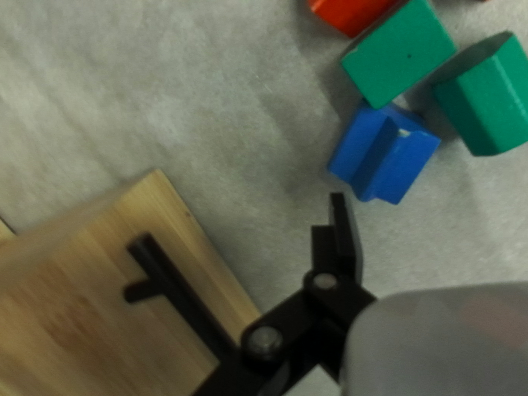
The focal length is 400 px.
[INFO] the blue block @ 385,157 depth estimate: 17.9 centimetres.
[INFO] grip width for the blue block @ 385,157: 4.0 centimetres.
